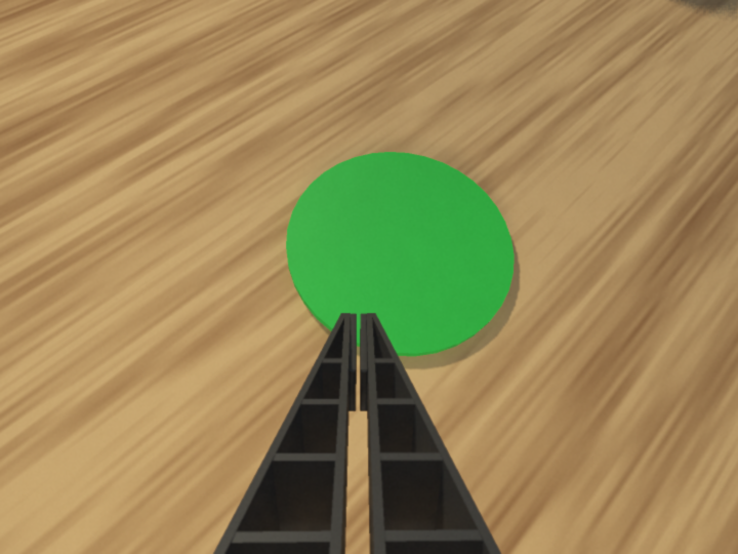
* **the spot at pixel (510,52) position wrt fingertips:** Right 3.2 inches, up 2.7 inches and forward 6.5 inches.
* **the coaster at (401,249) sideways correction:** Right 0.7 inches.
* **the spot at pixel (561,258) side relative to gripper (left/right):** Right.
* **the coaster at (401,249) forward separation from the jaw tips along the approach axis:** 2.3 inches.
